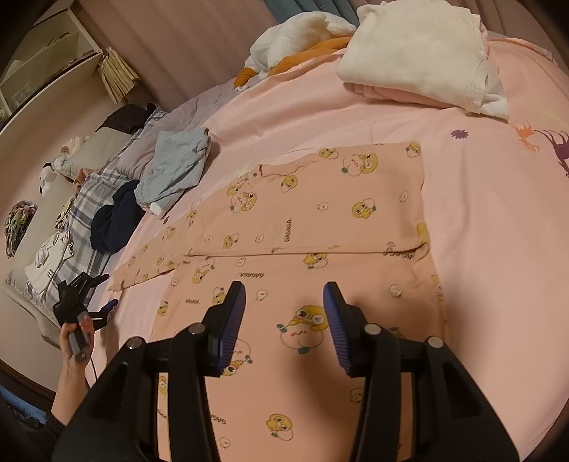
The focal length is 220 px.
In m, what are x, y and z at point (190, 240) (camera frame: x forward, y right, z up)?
(0.338, -0.158, -0.011)

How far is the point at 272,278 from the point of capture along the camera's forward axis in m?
0.214

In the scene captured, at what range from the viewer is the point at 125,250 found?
1.603ft

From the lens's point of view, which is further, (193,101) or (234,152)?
(193,101)

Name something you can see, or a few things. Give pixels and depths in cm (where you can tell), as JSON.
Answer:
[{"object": "peach printed garment", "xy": [306, 227], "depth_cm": 23.1}, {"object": "pink bed sheet", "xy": [498, 231]}]

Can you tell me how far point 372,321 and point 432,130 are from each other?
240mm

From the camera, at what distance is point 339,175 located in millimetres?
253

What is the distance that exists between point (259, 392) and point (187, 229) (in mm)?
305

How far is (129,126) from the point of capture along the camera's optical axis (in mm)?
894

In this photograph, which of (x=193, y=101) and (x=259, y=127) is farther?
(x=193, y=101)

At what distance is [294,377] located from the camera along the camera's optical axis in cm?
14.6

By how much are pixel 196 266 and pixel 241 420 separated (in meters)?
0.213

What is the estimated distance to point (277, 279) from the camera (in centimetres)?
21.2

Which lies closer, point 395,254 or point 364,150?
point 395,254

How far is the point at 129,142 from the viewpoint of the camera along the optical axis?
855mm

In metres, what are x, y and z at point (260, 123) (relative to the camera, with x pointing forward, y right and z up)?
(0.429, -0.056, 0.237)

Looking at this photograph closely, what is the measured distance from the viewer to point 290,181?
0.292m

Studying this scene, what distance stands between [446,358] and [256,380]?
0.155 metres
